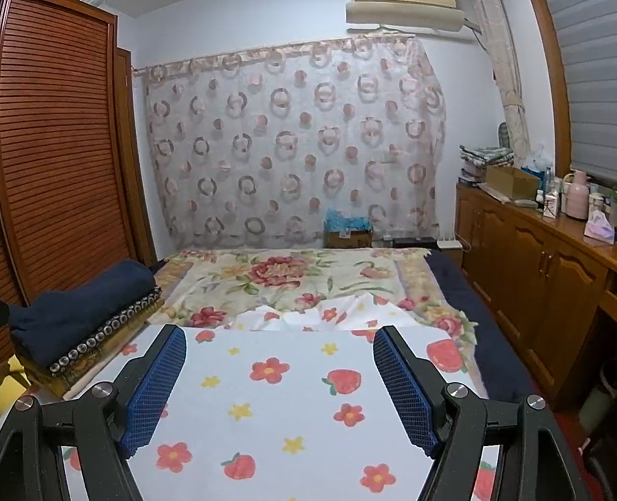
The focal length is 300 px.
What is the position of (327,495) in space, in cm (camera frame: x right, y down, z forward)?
(2.3, 22.1, 20.9)

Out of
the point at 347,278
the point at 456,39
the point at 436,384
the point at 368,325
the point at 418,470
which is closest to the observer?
the point at 436,384

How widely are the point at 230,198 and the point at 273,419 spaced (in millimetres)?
1951

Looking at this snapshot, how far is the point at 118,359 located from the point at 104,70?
126.7cm

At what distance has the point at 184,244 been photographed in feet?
7.339

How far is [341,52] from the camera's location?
1726 millimetres

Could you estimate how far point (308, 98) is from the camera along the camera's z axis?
1.854 metres

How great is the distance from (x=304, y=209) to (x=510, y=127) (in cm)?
154.7

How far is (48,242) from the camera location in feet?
2.440

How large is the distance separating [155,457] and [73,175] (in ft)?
3.513

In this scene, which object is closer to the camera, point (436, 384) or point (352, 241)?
point (436, 384)

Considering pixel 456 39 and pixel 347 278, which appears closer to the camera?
pixel 347 278

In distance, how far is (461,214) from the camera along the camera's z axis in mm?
1945

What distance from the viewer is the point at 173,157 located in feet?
6.581

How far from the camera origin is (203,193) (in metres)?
2.093

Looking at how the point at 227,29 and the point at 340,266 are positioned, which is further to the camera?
the point at 227,29

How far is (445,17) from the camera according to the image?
4.712 feet

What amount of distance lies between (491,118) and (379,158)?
3.097 feet

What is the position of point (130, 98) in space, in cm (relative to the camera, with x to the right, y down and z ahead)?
(-125.5, -110.6, 171.6)

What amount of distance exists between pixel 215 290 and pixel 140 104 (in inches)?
66.65

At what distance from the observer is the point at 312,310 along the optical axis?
0.927m

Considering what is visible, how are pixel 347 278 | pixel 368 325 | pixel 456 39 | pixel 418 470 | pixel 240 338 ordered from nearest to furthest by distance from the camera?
pixel 418 470 → pixel 240 338 → pixel 368 325 → pixel 347 278 → pixel 456 39

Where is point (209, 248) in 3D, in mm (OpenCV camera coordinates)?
(-751, -15, 2233)
